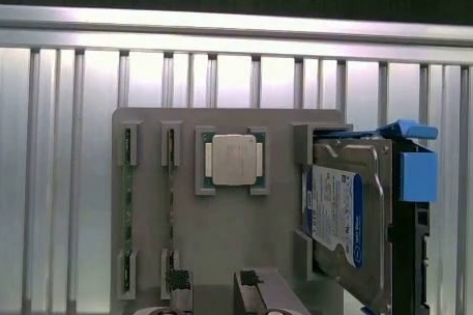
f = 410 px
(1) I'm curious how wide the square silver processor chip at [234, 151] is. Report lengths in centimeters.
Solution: 3.7 centimeters, roughly.
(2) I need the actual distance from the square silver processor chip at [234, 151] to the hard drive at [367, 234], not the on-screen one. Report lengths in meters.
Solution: roughly 0.136 meters
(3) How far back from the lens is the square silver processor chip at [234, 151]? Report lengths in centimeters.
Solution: 34.8 centimeters or so.
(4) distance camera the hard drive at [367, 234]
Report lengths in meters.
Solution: 0.238 meters.
